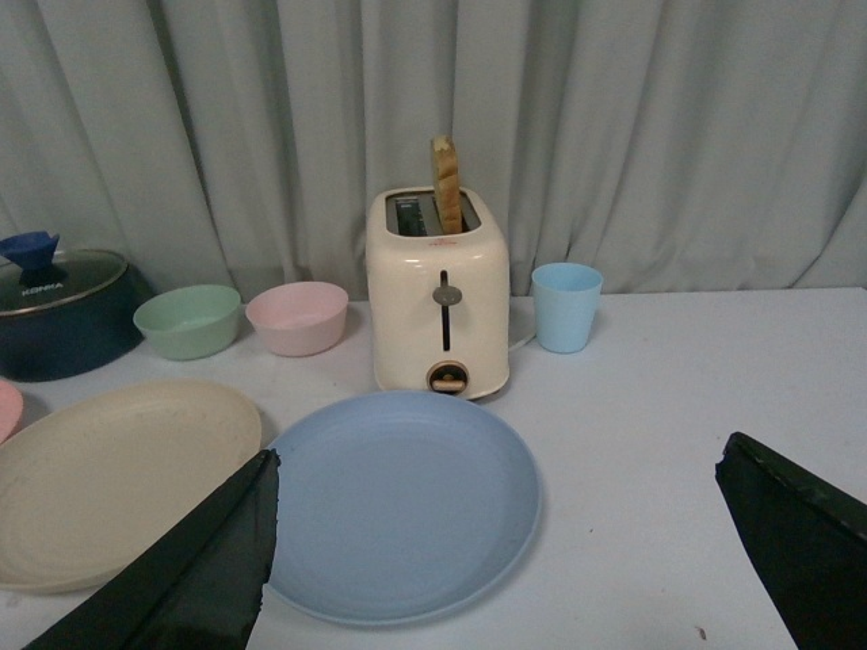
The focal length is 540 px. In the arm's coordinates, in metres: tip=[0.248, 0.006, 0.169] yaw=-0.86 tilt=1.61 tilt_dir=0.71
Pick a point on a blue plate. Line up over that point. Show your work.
Blue plate: at (400, 499)
Where the gripper would land: below the picture
Offset right in the picture ≈ -0.045 m
Offset up in the picture ≈ 0.238 m
Picture right, in the arm's axes = (cos(yaw), sin(yaw)) = (cos(-0.86), sin(-0.86)) = (0.652, -0.758)
Picture up, in the arm's axes = (-sin(yaw), cos(yaw)) = (0.758, 0.652)
Move = offset right * picture right + offset up * picture up = -0.045 * (0.652, -0.758) + 0.238 * (0.758, 0.652) = (0.151, 0.189) m
Goal = tip + move = (0.248, 0.006) + (0.151, 0.189) = (0.399, 0.195) m
Distance to move = sqrt(0.151^2 + 0.189^2) = 0.242 m
Lined up before moving (within 0.02 m)? 0.242 >= 0.02, so no
